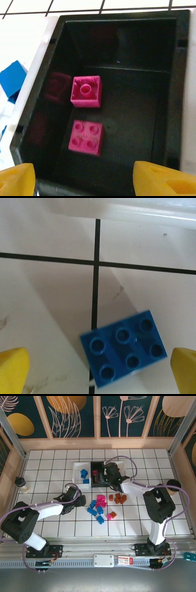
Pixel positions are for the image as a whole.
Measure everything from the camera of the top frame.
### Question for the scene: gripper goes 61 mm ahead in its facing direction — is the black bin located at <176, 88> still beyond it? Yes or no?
no

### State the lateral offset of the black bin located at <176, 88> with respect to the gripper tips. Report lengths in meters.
right 0.065 m

